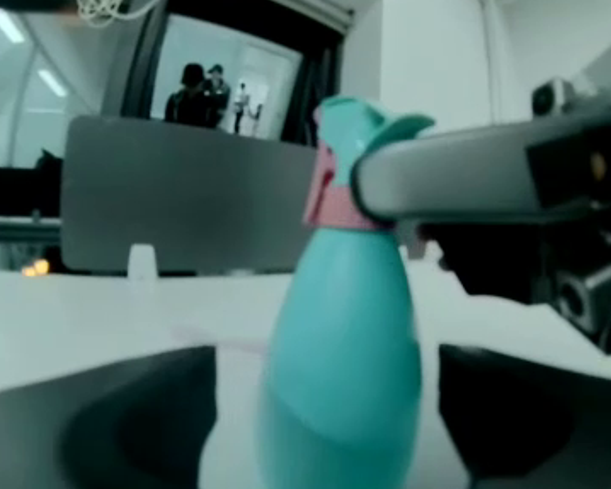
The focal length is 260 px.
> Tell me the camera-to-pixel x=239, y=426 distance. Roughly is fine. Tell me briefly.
14 centimetres or so.
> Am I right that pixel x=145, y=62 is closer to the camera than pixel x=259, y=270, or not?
No.
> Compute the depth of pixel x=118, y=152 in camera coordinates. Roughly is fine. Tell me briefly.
Somewhere near 33 centimetres.
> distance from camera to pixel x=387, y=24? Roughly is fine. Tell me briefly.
Depth: 73 centimetres.
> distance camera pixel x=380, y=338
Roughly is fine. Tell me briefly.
7 centimetres, roughly.
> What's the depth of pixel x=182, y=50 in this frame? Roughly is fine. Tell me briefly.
Roughly 85 centimetres.
